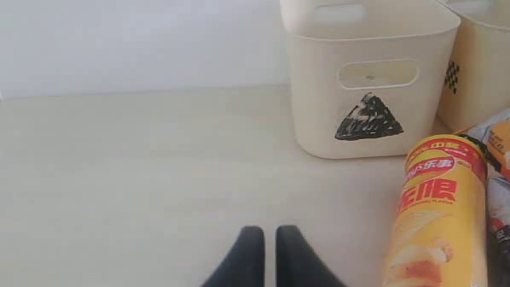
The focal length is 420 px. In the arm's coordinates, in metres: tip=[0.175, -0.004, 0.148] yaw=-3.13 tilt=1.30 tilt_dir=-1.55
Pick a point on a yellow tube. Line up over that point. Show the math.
Yellow tube: at (439, 246)
Spot straight below the gripper: below the picture
Gap right in the picture ≈ 0.101 m
Gap up in the picture ≈ 0.105 m
Picture right, in the arm's axes = (cos(yaw), sin(yaw)) = (cos(-3.13), sin(-3.13)) = (-1.000, -0.012)
Picture up, in the arm's axes = (-sin(yaw), cos(yaw)) = (0.012, -1.000)
Move = gap right · picture right + gap up · picture up = 0.101 · (-1.000, -0.012) + 0.105 · (0.012, -1.000) = (-0.100, -0.106) m
New position = tip + move = (0.175, -0.004) + (-0.100, -0.106) = (0.075, -0.110) m
Length of the move = √((-0.100)² + (-0.106)²) = 0.146 m
Lined up before moving (within 0.02 m)? 0.146 ≥ 0.02, so no
